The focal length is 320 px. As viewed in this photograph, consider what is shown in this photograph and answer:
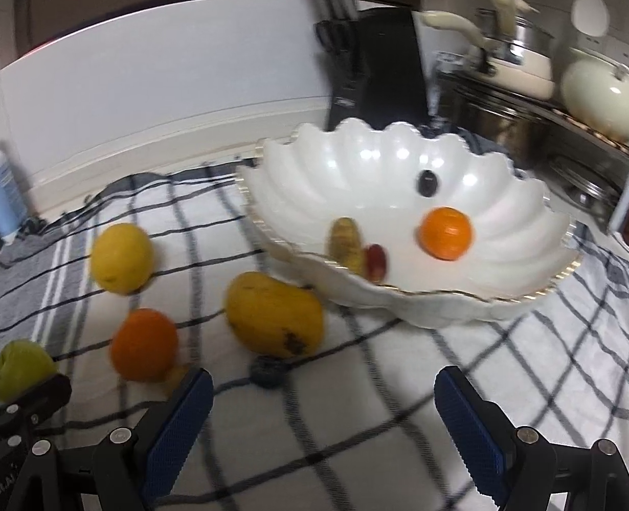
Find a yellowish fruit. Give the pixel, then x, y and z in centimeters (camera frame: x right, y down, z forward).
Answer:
(347, 244), at (2.2, -0.7, 20.6)

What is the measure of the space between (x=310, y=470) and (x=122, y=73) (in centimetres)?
49.8

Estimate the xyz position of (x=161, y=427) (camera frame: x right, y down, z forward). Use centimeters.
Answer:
(-4.3, 4.6, 7.0)

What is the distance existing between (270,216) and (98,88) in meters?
0.35

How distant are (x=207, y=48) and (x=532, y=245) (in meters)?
0.47

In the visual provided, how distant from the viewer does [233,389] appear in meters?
0.17

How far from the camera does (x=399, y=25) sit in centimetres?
34.7

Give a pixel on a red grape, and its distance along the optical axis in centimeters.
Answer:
[376, 261], 22.5 centimeters

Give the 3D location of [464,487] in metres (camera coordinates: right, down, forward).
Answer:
(0.080, 0.122, 0.120)

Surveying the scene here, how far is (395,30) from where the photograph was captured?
1.147ft

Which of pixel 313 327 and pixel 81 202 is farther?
pixel 81 202

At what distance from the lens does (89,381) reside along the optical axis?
0.540ft

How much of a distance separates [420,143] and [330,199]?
5.37 inches

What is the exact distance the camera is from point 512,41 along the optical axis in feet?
1.15

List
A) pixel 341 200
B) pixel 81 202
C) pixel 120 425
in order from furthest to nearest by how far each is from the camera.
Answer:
1. pixel 81 202
2. pixel 341 200
3. pixel 120 425

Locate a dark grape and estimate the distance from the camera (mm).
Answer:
[427, 182], 325 mm

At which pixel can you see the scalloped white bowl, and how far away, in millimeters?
(396, 171), 348 millimeters

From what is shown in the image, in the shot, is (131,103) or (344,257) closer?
(344,257)

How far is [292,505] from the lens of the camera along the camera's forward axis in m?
0.12

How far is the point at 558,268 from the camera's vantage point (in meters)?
0.17

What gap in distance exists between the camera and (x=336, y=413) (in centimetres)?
16.0
